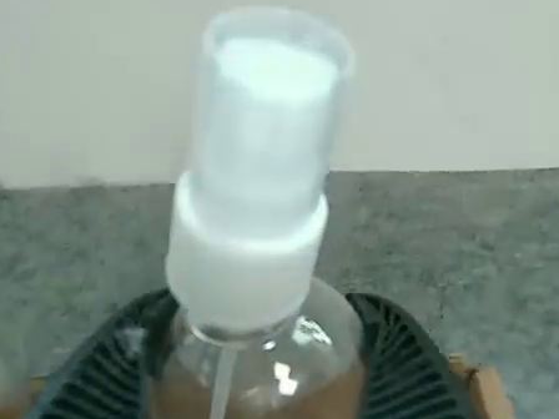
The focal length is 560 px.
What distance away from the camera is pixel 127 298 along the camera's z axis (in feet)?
0.824

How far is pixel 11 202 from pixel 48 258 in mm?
65

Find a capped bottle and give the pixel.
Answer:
(251, 206)

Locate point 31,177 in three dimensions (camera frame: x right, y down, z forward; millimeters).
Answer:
(-145, -19, 331)

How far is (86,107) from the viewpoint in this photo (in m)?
0.294

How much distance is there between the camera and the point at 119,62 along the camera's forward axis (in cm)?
27.5

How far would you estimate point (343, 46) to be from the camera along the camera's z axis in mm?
240

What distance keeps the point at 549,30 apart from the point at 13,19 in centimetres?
24.3

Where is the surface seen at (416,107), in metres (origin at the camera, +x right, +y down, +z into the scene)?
(0.065, -0.048, 0.266)

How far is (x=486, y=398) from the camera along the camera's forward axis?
14.8 cm

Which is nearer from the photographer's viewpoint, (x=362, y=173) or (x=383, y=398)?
(x=383, y=398)

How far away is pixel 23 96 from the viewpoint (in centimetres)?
29.6

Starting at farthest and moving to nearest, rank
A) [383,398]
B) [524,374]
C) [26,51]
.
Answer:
[26,51], [524,374], [383,398]

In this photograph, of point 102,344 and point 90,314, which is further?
point 90,314

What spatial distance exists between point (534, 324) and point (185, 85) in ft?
0.617

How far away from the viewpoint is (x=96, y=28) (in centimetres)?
26.5

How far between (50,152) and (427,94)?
0.207 meters

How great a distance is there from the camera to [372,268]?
241mm
